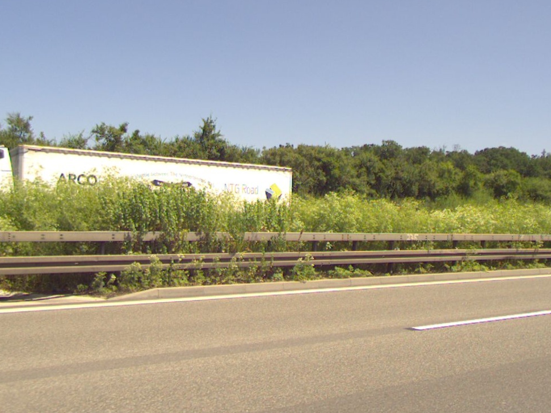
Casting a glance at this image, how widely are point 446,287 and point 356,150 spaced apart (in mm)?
41139

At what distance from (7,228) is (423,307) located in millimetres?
7298

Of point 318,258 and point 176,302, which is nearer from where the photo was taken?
point 176,302

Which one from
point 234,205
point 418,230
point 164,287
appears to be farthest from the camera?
point 418,230

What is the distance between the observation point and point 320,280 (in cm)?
1288

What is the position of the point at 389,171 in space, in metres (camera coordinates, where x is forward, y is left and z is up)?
(53.12, -10.38, 3.10)

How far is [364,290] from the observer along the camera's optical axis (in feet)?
38.3

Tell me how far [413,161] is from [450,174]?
722 centimetres

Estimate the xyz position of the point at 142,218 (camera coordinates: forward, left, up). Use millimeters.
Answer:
(11008, 2676, -222)

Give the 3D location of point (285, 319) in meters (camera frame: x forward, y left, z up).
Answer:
(8.10, -0.13, -1.57)

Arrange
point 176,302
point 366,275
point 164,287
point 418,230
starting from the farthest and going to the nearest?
1. point 418,230
2. point 366,275
3. point 164,287
4. point 176,302

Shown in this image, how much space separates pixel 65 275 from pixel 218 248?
3.26 metres

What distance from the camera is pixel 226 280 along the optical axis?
1139 cm

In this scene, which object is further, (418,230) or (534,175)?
(534,175)

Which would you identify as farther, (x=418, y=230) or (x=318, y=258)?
(x=418, y=230)

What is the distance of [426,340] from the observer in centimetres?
706

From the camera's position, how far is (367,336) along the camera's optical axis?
719cm

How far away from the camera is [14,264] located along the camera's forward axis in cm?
926

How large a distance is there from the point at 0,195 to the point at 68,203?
1532mm

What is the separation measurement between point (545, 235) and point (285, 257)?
11337mm

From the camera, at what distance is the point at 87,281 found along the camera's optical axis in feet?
33.6

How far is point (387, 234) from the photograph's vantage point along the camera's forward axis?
15090 mm

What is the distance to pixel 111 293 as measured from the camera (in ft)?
32.6
